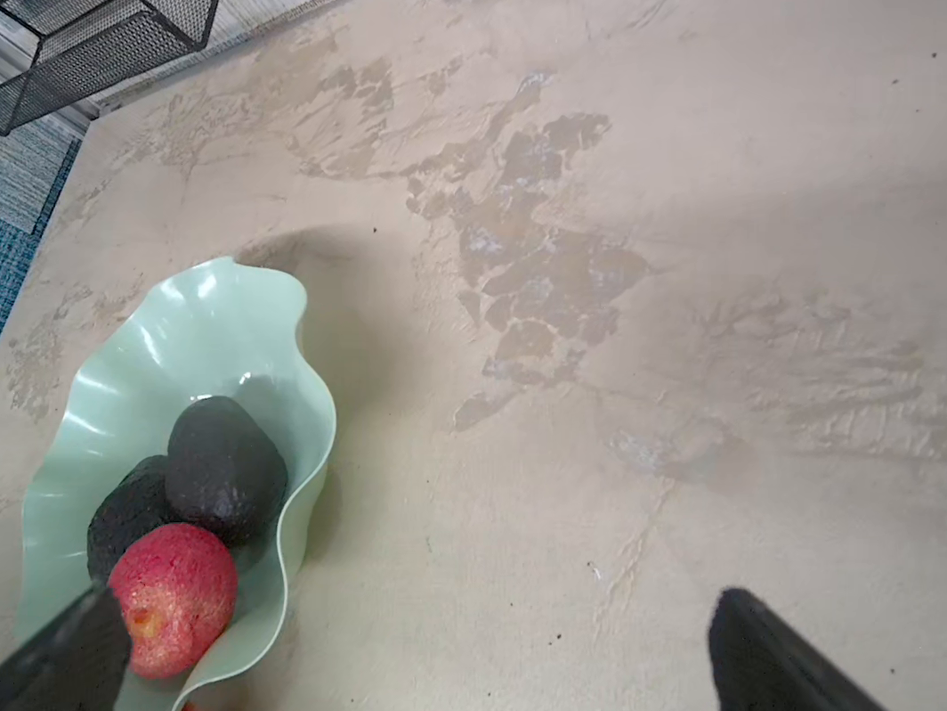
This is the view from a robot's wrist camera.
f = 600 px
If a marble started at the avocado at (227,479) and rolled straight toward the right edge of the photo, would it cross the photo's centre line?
yes
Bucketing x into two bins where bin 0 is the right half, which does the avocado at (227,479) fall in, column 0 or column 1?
column 1
